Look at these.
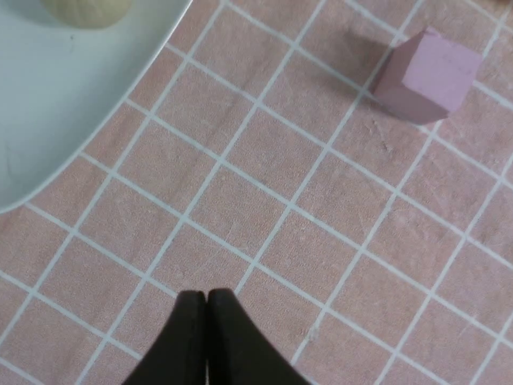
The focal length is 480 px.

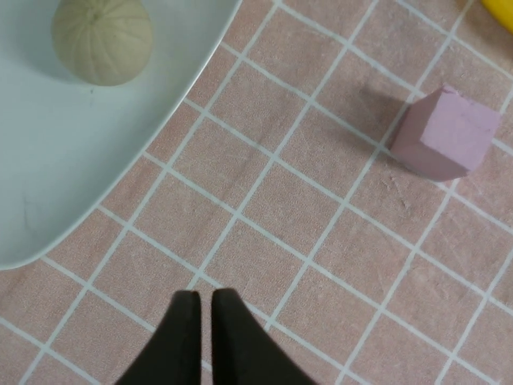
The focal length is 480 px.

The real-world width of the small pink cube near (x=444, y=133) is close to 4.9 centimetres.
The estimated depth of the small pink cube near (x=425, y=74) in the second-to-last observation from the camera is 25.5 centimetres.
